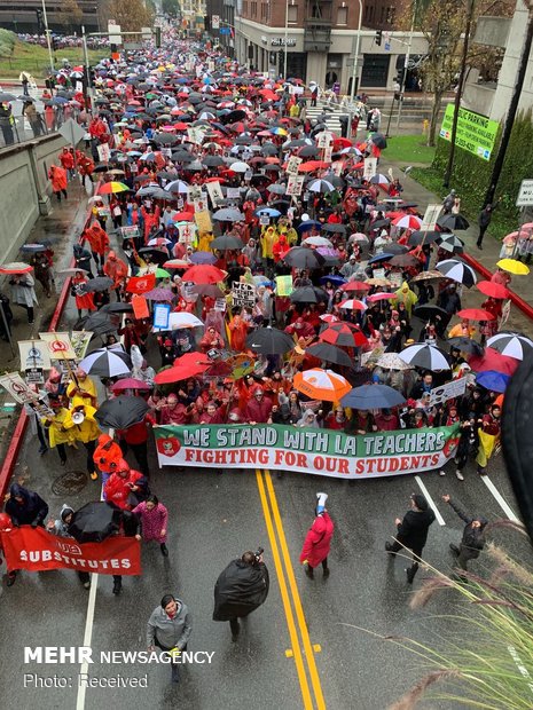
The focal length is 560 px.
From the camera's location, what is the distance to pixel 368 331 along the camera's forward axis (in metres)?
12.7

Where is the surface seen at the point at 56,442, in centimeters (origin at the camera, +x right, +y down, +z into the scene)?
(-355, 148, 949)

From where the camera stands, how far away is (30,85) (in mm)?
37875

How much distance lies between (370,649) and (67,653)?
146 inches

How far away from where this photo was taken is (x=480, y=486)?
9547mm

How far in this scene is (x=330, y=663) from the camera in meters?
6.74

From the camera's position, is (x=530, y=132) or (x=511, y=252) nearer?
(x=511, y=252)

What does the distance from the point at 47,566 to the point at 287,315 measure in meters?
7.54

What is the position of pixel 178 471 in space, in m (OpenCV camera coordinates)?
(-1.53, 2.01, 9.71)

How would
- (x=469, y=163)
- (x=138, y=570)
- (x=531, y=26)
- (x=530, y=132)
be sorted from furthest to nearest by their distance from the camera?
(x=469, y=163)
(x=530, y=132)
(x=531, y=26)
(x=138, y=570)

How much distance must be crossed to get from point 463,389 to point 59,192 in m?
20.6

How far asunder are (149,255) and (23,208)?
8360mm

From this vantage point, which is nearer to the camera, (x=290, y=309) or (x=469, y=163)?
(x=290, y=309)

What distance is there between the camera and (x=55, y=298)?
15.8 metres

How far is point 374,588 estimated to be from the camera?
7727 mm

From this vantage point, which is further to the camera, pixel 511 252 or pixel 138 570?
pixel 511 252

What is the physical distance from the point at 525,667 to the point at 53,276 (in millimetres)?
16432

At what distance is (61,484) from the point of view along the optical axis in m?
9.41

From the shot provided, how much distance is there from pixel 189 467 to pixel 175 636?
379cm

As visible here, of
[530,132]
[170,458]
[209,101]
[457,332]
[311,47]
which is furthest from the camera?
[311,47]

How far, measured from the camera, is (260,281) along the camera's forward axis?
534 inches

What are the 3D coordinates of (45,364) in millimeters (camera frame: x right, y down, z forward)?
(-3698, 163, 9383)

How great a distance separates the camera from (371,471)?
9.38m
